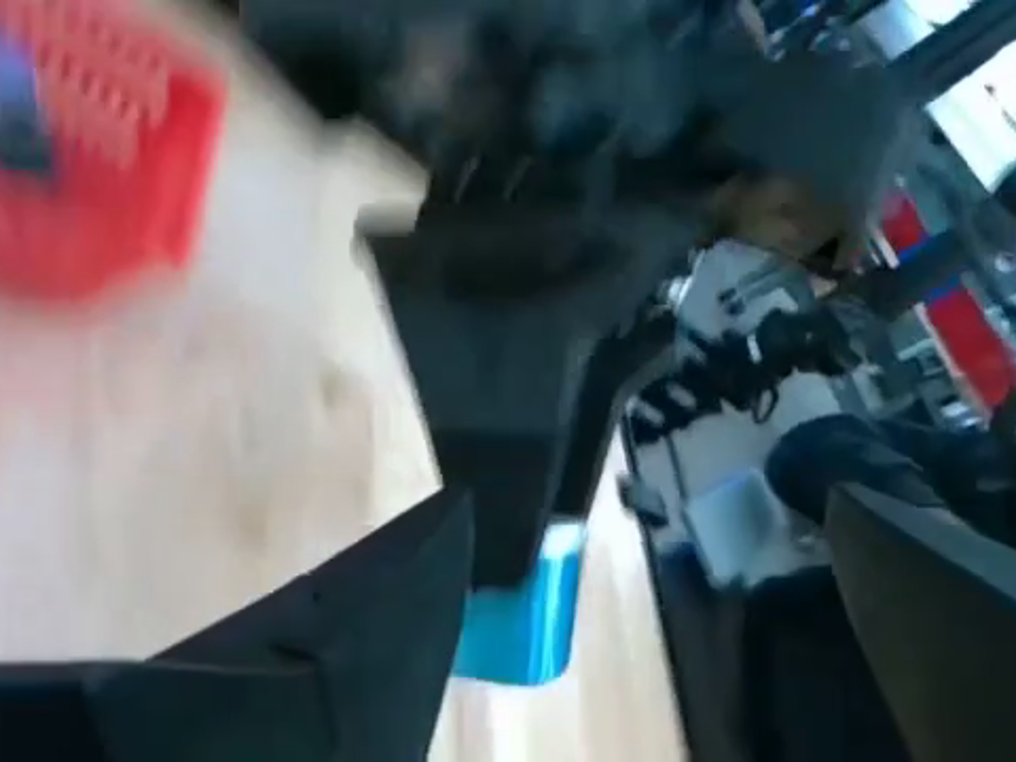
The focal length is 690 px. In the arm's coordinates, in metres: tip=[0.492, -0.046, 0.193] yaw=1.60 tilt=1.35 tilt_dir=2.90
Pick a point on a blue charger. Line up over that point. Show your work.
Blue charger: at (521, 606)
Spot straight below the gripper: below the image
Gap right in the image ≈ 0.017 m
Gap up in the image ≈ 0.009 m
Image right, in the arm's axes = (cos(yaw), sin(yaw)) = (cos(1.60), sin(1.60)) = (-0.029, 1.000)
Image up, in the arm's axes = (-sin(yaw), cos(yaw)) = (-1.000, -0.029)
Move = gap right × image right + gap up × image up = 0.017 × (-0.029, 1.000) + 0.009 × (-1.000, -0.029) = (-0.009, 0.017) m
Goal = tip + move = (0.492, -0.046) + (-0.009, 0.017) = (0.483, -0.029) m
Length of the move = √((-0.009)² + 0.017²) = 0.019 m
Already lined up (within 0.02 m)? 0.019 < 0.02, so yes
